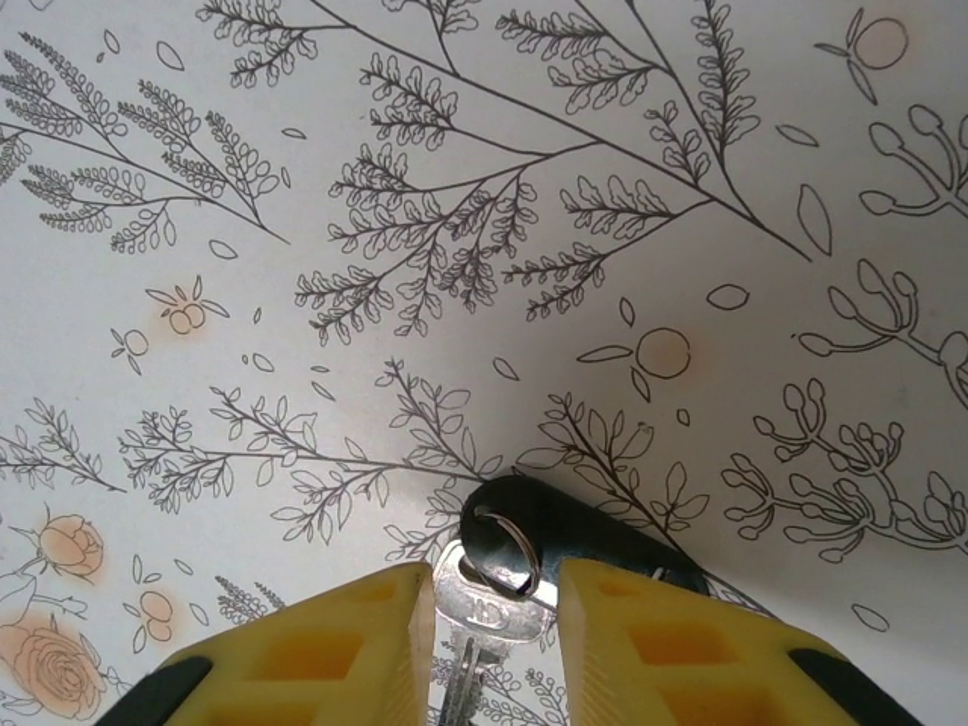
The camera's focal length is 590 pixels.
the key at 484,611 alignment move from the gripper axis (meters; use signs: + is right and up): 0.00, -0.02
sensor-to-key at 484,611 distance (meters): 0.12
